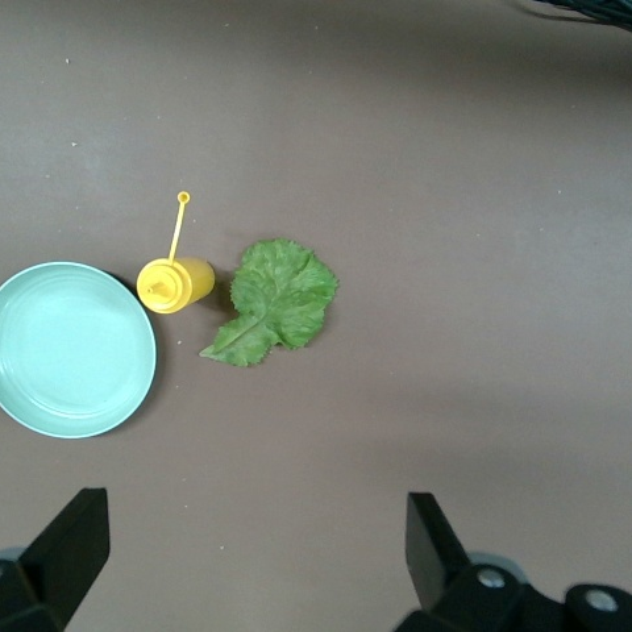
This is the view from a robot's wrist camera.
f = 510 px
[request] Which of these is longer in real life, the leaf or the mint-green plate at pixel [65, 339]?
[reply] the mint-green plate
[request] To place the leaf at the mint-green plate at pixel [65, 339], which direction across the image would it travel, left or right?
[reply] left
